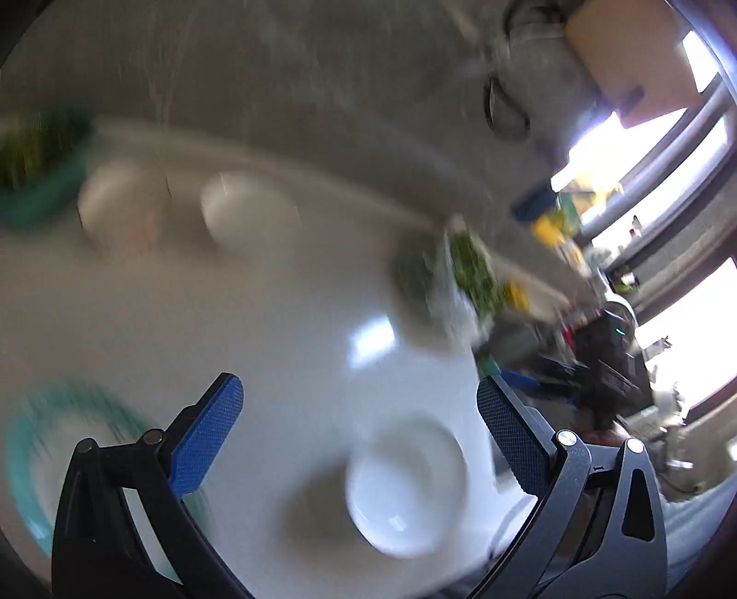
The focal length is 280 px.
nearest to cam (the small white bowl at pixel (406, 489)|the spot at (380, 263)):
small white bowl at pixel (406, 489)
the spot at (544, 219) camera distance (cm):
58.8
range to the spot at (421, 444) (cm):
31.3
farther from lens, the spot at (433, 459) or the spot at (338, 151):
spot at (338, 151)
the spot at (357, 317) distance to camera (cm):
40.4
